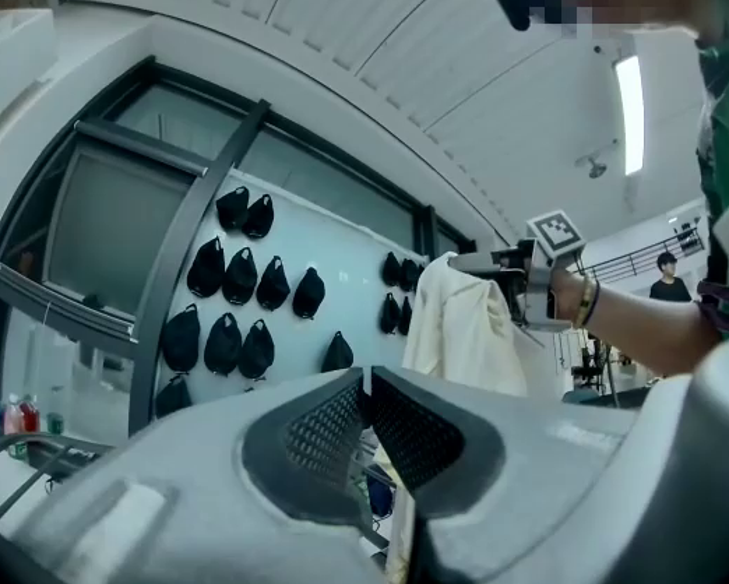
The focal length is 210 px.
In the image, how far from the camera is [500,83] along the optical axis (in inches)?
36.12

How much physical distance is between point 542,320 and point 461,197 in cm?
210.0

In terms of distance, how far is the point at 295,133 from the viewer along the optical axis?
4.002ft

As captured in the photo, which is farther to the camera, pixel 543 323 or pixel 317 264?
pixel 317 264

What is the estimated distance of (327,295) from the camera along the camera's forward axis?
1196mm

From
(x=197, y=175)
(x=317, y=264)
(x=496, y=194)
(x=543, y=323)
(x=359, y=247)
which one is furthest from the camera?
(x=496, y=194)

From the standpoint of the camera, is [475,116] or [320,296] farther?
[475,116]

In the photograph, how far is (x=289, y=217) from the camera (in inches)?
44.49

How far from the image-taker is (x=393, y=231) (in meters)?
1.791

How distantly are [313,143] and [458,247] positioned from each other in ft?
6.816

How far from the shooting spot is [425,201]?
191.8 cm

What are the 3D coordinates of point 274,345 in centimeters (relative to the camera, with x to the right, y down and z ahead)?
(-43.0, 26.5, 97.6)

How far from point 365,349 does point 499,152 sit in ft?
6.915

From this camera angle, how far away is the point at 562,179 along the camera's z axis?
1628mm

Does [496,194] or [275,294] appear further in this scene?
[496,194]

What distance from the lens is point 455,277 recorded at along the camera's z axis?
0.840 ft

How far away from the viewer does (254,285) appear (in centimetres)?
92.8

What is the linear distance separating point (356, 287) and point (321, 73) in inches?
56.87

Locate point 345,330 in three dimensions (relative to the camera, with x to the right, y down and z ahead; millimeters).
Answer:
(-109, 224, 1226)

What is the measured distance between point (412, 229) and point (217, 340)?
1.817 metres

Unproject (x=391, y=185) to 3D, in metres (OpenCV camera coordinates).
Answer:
(0.242, -0.953, 1.721)

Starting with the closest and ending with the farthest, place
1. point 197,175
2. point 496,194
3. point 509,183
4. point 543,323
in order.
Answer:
point 543,323, point 197,175, point 509,183, point 496,194

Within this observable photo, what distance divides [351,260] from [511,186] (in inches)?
82.23
